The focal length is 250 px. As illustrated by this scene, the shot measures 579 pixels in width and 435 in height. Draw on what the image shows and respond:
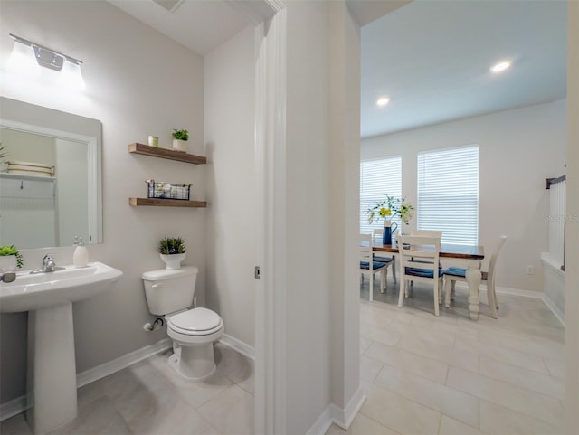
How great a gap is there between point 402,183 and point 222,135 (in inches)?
140

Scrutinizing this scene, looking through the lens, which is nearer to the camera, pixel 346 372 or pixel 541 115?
pixel 346 372

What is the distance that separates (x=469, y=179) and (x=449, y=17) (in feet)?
8.95

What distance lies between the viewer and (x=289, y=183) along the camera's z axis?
1.17 metres

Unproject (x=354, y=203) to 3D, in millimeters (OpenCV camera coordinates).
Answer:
(375, -79, 1456)

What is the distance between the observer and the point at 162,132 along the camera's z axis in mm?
2143

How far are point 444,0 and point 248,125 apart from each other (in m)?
1.67

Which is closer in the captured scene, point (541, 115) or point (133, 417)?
point (133, 417)

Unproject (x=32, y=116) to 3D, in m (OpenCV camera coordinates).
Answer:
(-1.59, -0.62, 1.55)

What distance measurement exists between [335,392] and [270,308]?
747 millimetres

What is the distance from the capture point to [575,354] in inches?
31.3

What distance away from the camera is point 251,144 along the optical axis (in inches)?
81.0

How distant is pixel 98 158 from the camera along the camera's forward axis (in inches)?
70.7

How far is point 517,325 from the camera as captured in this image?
2.64 m

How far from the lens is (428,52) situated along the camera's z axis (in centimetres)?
238

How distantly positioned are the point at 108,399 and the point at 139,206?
4.32ft

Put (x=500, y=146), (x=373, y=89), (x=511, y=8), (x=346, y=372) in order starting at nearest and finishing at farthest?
(x=346, y=372) → (x=511, y=8) → (x=373, y=89) → (x=500, y=146)

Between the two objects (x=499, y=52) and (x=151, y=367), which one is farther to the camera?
(x=499, y=52)

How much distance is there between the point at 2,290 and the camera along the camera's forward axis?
1.12 m

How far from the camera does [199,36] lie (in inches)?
85.0

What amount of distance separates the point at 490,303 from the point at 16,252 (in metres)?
4.14

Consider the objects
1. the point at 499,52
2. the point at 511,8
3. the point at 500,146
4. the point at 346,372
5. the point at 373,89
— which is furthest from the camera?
the point at 500,146

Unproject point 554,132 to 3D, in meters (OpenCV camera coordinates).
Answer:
(3.52, -1.13, 3.34)
